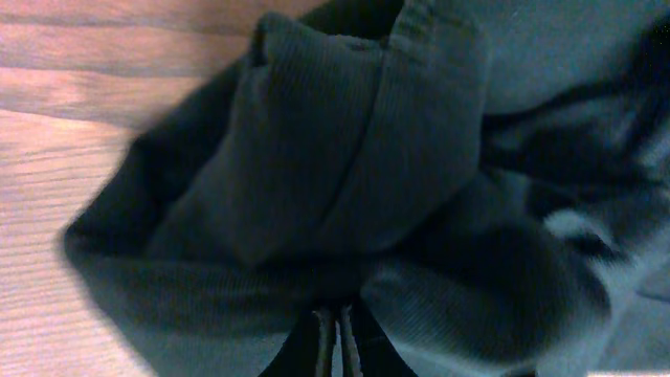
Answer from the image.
Q1. Am I, at my fingertips, closer than 0.023 m to the fabric at pixel 389,171? Write 1 for yes and 0 for no.
A1. 0

